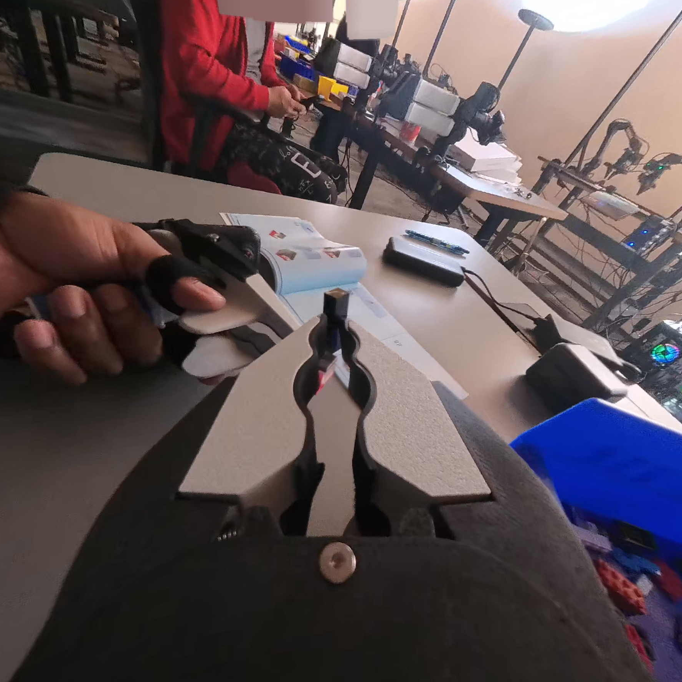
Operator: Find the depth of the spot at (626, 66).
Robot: 298.9 cm
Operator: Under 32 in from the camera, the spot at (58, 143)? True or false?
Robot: false
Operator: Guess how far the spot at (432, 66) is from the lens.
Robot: 398.9 cm
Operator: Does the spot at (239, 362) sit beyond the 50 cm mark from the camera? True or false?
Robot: false
